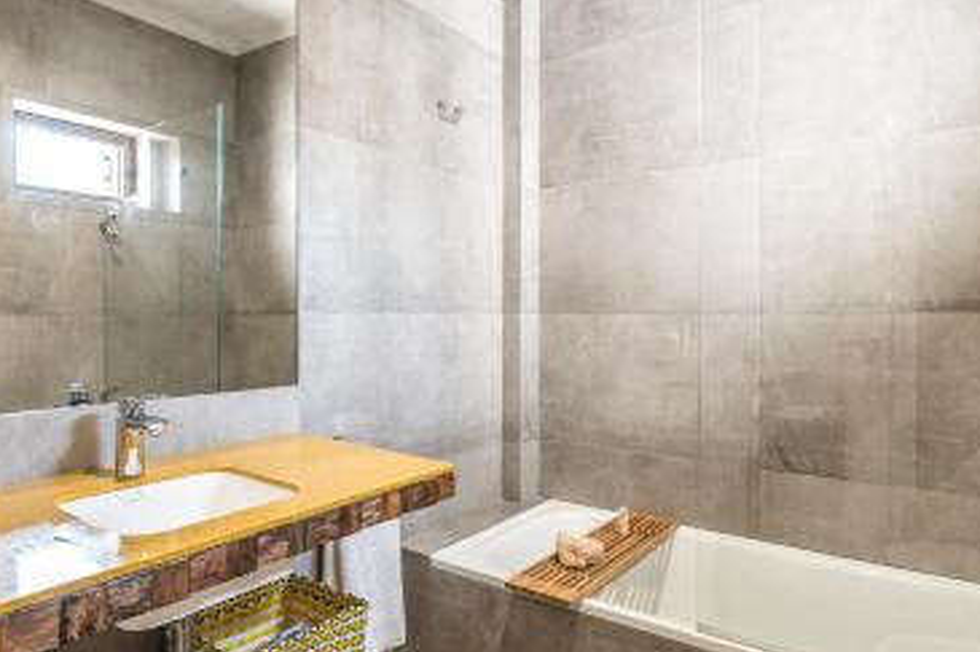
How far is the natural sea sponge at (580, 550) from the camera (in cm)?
210.6
